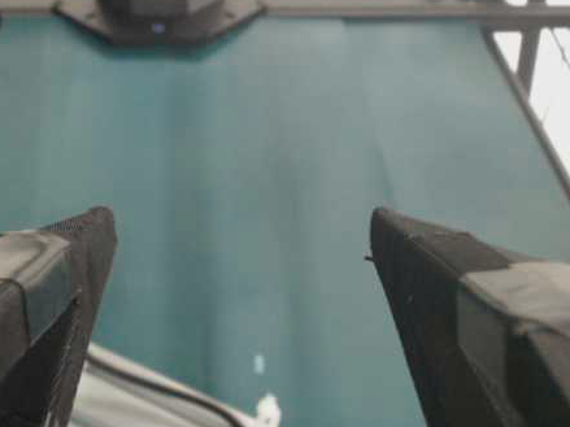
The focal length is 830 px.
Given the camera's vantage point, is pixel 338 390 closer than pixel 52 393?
No

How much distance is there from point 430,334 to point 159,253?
43.0 cm

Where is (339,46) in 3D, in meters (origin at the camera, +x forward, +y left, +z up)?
(0.759, -0.050, 0.154)

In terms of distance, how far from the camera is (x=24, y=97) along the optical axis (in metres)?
0.673

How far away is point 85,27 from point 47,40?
0.118ft

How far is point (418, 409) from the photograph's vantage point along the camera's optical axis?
48.1 centimetres

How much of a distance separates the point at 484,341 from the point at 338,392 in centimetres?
38.1

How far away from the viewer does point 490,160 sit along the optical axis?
650mm

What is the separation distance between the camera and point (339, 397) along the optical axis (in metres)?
0.484

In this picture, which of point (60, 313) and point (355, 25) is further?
point (355, 25)

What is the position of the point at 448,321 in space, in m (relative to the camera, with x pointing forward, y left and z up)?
(0.129, -0.025, -0.017)

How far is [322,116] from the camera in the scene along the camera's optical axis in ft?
2.230

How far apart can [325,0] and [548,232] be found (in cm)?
35.3

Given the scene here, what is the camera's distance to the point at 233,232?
1.888ft

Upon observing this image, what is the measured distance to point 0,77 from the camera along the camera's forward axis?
0.693 m

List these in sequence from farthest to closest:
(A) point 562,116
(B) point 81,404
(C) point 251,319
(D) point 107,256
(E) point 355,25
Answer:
(E) point 355,25 → (A) point 562,116 → (C) point 251,319 → (B) point 81,404 → (D) point 107,256

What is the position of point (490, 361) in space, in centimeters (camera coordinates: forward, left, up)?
(11.4, -2.8, -2.0)

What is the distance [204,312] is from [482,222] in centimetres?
21.4

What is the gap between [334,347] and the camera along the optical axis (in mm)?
510

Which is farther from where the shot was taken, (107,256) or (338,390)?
(338,390)

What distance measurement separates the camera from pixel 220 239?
0.571m

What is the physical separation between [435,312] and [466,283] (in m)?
0.017

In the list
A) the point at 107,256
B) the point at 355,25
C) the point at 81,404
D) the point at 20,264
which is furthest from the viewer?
the point at 355,25
